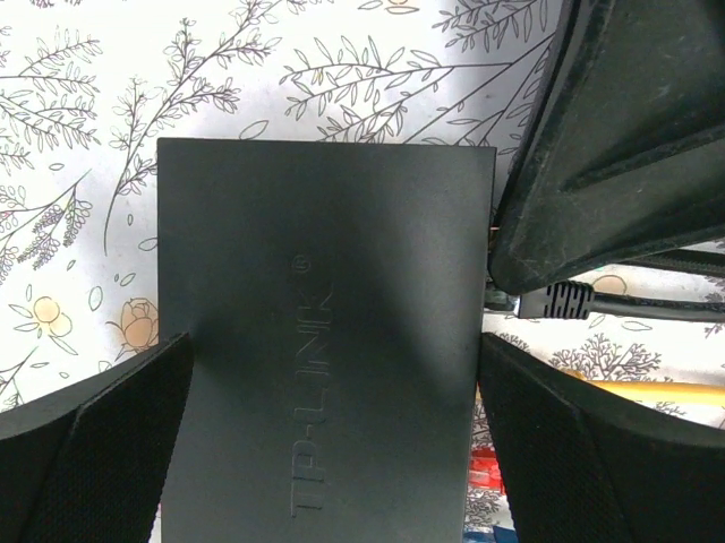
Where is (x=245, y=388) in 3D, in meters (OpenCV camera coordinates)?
(-0.037, 0.036, 0.150)

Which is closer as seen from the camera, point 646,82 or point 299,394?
point 646,82

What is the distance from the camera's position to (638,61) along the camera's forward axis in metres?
0.10

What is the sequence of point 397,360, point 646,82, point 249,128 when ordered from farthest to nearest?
point 249,128
point 397,360
point 646,82

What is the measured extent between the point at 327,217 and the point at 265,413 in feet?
0.21

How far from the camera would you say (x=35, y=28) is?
0.548 ft

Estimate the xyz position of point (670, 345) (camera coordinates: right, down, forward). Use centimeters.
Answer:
(10.2, 2.5, 16.4)

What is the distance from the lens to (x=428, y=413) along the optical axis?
14.5cm

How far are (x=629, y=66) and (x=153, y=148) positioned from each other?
145 millimetres

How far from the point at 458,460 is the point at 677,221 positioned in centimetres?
8.8

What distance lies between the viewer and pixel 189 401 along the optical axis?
151mm

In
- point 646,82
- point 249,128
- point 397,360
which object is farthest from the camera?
point 249,128

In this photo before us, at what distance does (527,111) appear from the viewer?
158mm

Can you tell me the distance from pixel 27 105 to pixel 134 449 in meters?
0.14

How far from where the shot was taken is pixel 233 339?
14.9cm

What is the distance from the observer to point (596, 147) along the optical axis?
0.381 feet

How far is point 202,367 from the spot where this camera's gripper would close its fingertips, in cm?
4.3

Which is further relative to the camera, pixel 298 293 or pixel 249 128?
pixel 249 128

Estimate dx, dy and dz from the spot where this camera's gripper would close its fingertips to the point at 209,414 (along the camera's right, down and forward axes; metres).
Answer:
(-0.040, 0.025, 0.002)

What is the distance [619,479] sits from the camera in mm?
73

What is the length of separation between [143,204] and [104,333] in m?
0.05

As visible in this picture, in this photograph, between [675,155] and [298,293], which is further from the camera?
[298,293]

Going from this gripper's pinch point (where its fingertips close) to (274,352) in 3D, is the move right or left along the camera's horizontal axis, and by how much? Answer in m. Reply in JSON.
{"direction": "left", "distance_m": 0.018}

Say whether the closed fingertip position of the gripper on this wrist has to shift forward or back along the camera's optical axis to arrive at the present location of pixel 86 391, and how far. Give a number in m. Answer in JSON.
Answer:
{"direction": "back", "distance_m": 0.057}

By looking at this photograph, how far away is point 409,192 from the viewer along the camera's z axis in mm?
139

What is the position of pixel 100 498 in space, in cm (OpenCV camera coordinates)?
(-4.9, 4.2, 8.7)

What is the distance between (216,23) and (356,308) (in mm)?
107
